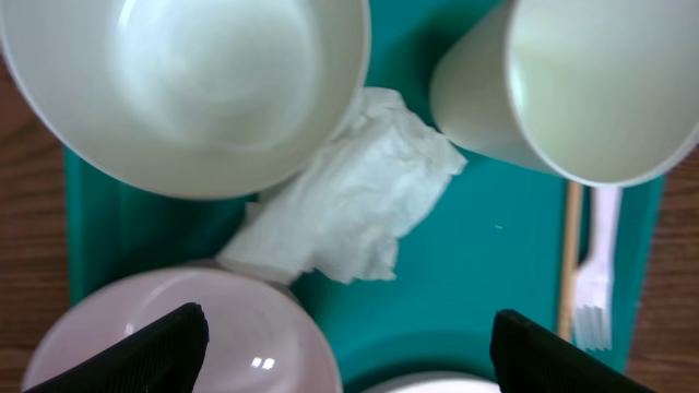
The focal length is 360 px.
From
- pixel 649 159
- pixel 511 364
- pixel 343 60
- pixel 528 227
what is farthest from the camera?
pixel 528 227

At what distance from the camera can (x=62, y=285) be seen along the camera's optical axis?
0.565 ft

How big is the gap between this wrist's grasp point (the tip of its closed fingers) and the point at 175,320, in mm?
42

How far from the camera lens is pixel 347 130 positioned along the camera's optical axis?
0.486ft

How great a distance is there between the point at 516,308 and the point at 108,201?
228 millimetres

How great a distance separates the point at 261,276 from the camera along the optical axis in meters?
0.14

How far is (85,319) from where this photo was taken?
0.423ft

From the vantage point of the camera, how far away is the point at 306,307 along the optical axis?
192 mm

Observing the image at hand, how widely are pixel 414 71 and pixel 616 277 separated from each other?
175 mm

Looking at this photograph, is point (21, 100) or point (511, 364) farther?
point (21, 100)

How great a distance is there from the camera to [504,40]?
101 mm

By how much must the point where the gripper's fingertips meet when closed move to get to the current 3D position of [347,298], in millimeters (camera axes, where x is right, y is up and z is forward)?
(0, -22, 99)

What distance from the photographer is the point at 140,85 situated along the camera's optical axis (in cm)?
16.0

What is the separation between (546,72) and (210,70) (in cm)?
16.0

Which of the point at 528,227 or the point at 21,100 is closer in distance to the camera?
the point at 21,100

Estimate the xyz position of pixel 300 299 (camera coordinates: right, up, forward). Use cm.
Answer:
(-2.7, -5.5, 19.0)

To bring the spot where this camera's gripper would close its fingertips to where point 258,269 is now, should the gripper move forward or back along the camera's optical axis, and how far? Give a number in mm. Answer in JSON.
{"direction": "forward", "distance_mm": 46}

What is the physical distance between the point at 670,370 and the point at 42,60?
15.57 inches

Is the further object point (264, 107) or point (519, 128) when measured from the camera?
point (264, 107)

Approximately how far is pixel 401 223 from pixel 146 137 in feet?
0.40

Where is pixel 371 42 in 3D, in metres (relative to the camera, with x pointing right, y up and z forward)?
(0.011, 0.077, 0.176)

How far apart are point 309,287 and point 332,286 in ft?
0.04

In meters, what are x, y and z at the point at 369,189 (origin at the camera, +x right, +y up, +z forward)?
(0.009, 0.004, 0.158)

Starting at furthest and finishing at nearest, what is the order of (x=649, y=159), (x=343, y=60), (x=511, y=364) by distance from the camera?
(x=343, y=60) → (x=649, y=159) → (x=511, y=364)

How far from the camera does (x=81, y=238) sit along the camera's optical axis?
15.5 centimetres

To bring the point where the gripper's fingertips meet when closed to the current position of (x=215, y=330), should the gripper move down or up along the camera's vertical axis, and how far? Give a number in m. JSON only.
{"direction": "down", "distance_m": 0.033}

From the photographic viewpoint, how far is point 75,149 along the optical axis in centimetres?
12.0
